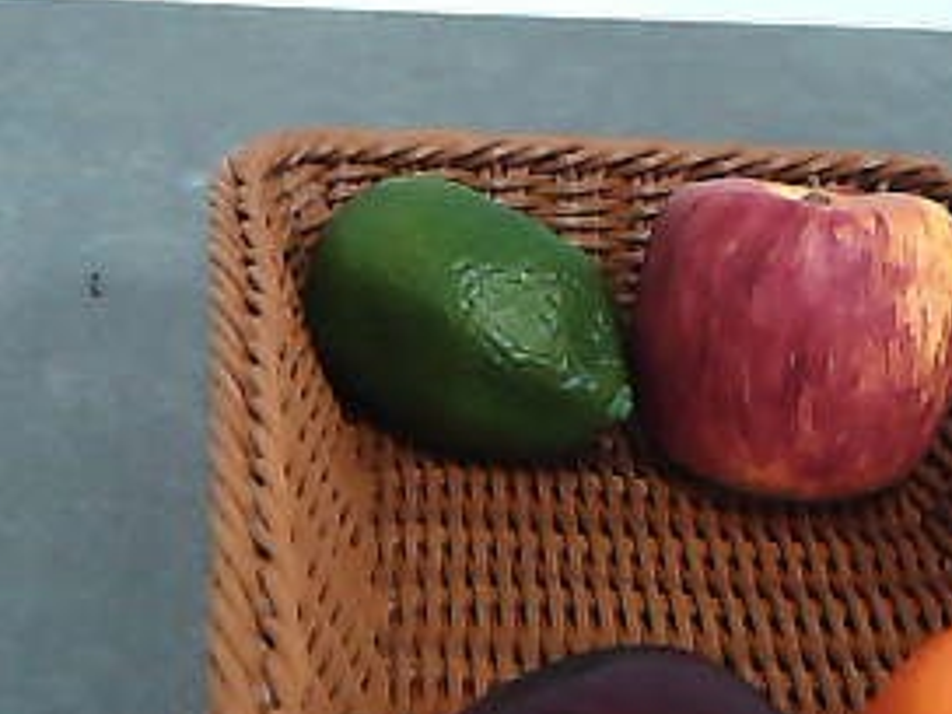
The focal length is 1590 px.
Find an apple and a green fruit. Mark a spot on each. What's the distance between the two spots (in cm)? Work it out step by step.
Apple: pixel (799, 316), depth ≈ 33.1 cm
Green fruit: pixel (467, 323), depth ≈ 35.2 cm
Difference in the image plane ≈ 6.6 cm
Depth difference = 35.2 − 33.1 = 2.1 cm
Straight-line distance = √(difference in the image plane² + depth difference²) = √(6.6² + 2.1²) = 6.9 cm
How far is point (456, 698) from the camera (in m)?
0.305
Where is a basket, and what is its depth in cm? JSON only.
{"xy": [386, 579], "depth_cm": 33.7}
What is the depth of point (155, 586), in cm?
35.0
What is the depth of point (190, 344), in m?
0.446
